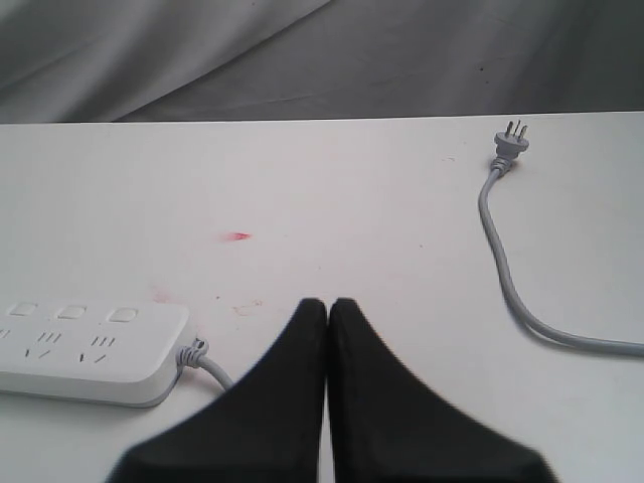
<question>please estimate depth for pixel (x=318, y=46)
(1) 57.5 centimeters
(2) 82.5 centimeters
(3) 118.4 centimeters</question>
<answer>(3)</answer>
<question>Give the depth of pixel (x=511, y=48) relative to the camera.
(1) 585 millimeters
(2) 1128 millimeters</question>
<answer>(2)</answer>
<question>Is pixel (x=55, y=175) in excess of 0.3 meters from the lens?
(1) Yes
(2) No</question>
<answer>(1)</answer>
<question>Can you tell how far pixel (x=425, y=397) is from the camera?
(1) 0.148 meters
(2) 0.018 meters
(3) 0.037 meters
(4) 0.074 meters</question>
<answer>(4)</answer>
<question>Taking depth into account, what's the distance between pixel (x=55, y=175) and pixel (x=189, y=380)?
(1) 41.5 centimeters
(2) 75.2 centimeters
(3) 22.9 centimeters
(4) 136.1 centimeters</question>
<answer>(1)</answer>
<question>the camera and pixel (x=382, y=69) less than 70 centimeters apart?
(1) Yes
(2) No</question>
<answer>(2)</answer>
